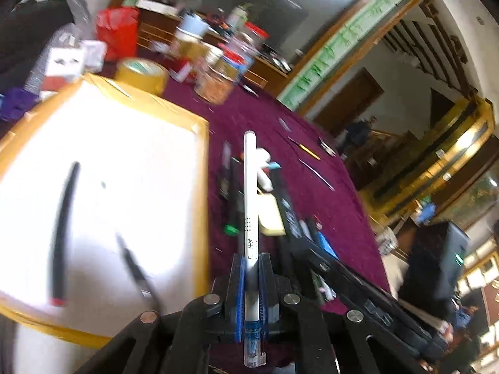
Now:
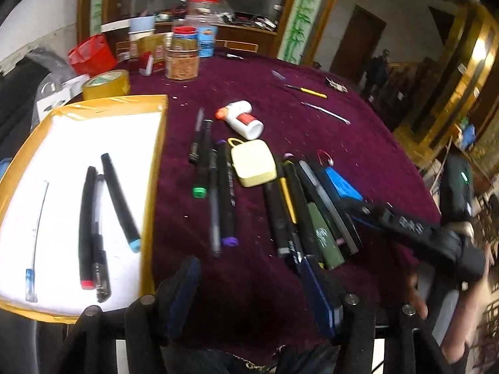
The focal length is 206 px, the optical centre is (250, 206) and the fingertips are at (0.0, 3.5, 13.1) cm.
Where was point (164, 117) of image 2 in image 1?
[207, 145]
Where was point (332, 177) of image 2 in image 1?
[320, 238]
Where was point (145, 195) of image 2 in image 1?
[188, 219]
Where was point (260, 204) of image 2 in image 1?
[272, 252]
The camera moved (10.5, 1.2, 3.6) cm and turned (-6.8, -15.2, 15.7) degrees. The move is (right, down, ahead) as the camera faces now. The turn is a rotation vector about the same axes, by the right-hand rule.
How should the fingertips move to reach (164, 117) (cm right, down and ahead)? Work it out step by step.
Match in image 1: (207, 145)
Lens distortion: too large to triangulate
Depth by eye ≈ 24.8 cm
Right of the camera ≈ -12.0 cm
Down from the camera ≈ -12.4 cm
Offset = (right, down, depth) - fingertips = (-12.0, -12.4, 24.8) - (0.0, 3.5, 13.1) = (-12.0, -15.9, 11.7) cm
Is that point where the fingertips would close? no
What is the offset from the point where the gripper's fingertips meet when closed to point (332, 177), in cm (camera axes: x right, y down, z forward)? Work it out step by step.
Match in image 1: (320, 238)
Lens distortion: small
Without the rotation = (320, 238) rotated by (6.8, 15.2, -15.7) degrees = (391, 185)
Parallax in x = 391 - 332 = 59 px
Pixels from centre = 391 - 250 = 141 px
Depth = (focal length × move right - pixels from centre × move ahead) / parallax = (206 × 10.5 - 141 × 3.6) / 59 = (2163 - 507.6) / 59 = 1655.4 / 59 = 28.1 cm
Right of the camera ≈ 11.8 cm
Down from the camera ≈ -4.2 cm
Offset = (right, down, depth) - fingertips = (11.8, -4.2, 28.1) - (0.0, 3.5, 13.1) = (11.8, -7.7, 15.0) cm
Is that point where the fingertips would close? no
